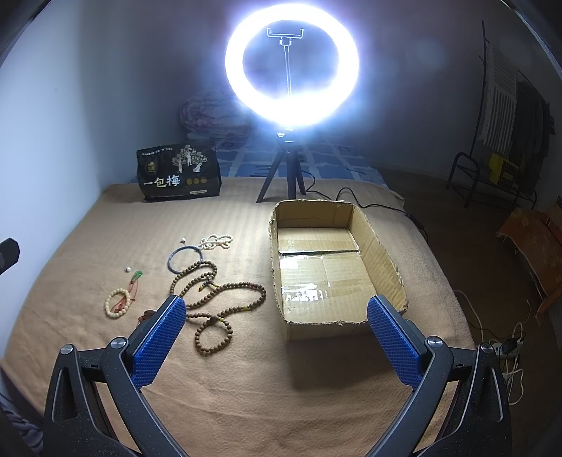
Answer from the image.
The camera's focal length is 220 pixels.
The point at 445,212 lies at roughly 116.4 centimetres from the camera.
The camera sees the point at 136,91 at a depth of 63.8 centimetres.
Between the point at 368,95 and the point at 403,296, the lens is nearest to the point at 403,296.
